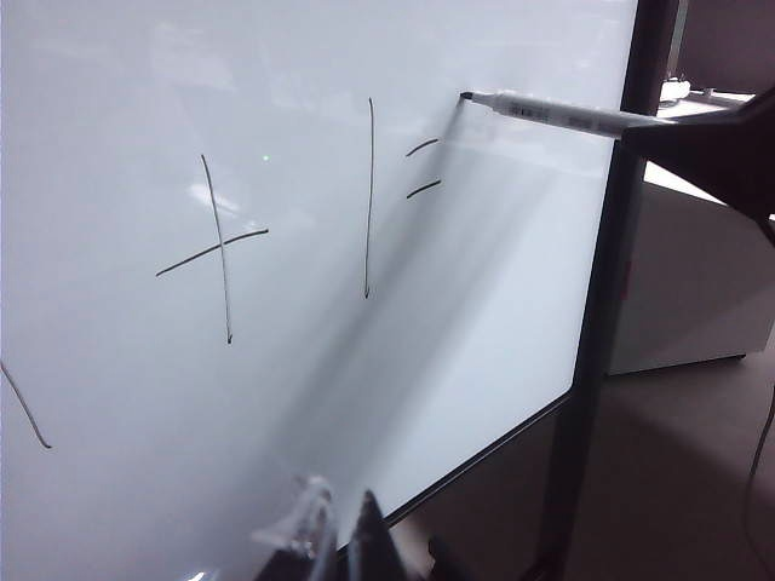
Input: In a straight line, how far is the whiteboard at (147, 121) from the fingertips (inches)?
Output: Something like 8.3 inches.
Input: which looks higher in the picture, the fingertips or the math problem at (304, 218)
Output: The math problem at (304, 218) is higher in the picture.
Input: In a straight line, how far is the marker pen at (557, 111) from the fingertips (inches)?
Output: Something like 11.8 inches.
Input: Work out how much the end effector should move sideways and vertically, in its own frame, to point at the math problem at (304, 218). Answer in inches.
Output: The gripper should go 1.8 inches to the left and 1.4 inches down.
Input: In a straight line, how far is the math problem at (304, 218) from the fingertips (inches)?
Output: Something like 9.3 inches.
